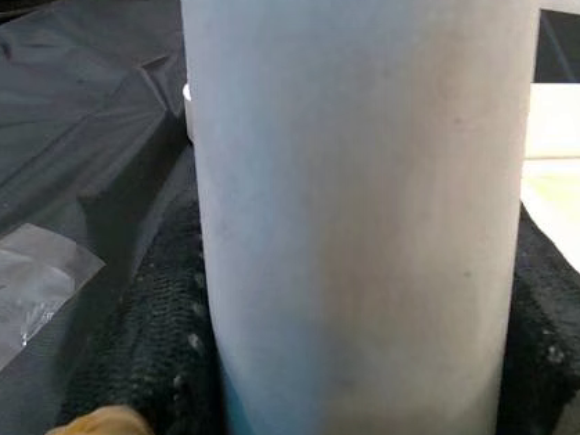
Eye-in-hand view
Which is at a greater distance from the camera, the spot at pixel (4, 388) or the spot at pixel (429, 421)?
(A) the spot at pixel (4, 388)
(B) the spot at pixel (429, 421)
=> (A)
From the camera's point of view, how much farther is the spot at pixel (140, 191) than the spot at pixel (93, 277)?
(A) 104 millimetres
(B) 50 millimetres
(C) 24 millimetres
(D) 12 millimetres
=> (B)
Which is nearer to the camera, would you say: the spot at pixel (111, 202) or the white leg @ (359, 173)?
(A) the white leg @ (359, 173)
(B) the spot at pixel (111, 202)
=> (A)
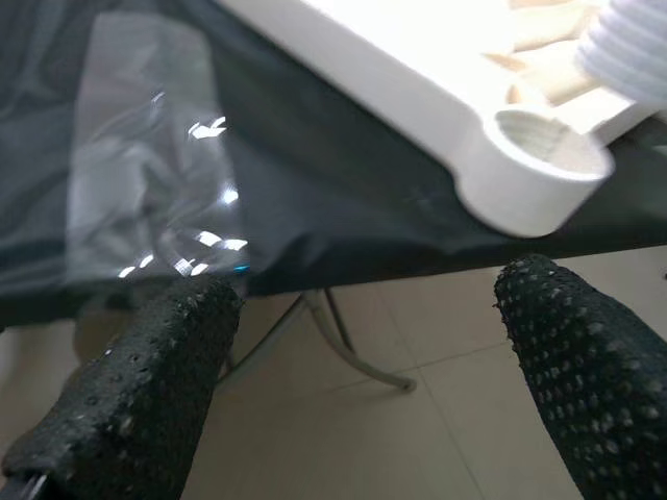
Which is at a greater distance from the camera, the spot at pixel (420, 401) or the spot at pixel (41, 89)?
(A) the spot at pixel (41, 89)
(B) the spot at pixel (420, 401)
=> (B)
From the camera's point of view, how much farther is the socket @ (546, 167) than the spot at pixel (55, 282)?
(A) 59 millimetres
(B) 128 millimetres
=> (A)
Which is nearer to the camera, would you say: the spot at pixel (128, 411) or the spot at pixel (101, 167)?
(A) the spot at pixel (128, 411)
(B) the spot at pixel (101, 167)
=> (A)
